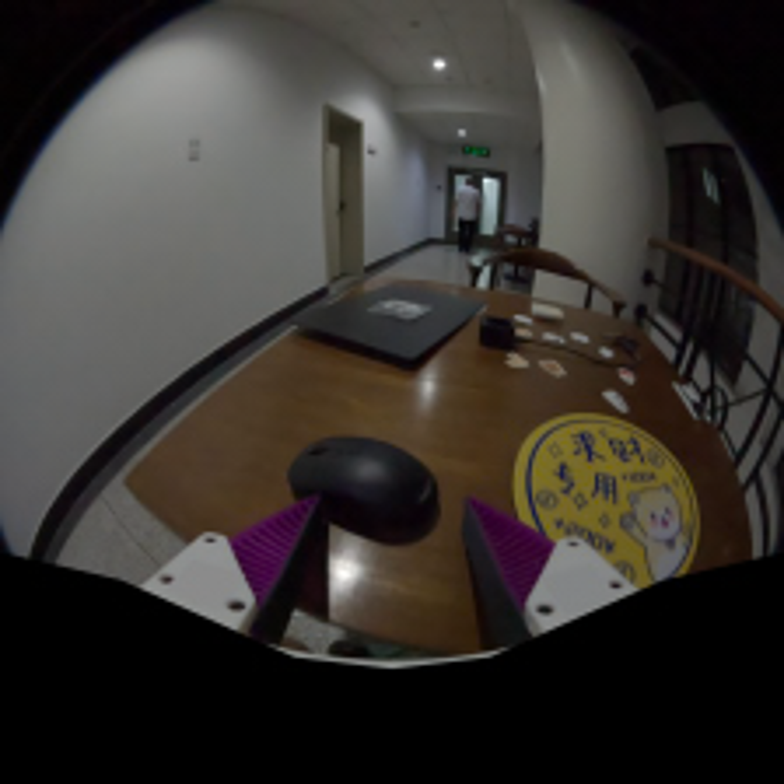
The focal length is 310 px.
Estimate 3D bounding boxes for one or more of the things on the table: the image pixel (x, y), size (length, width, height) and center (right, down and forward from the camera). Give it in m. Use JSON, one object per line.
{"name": "black computer mouse", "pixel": [365, 488], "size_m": [0.102, 0.050, 0.043], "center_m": [-0.021, 0.065, 0.196]}

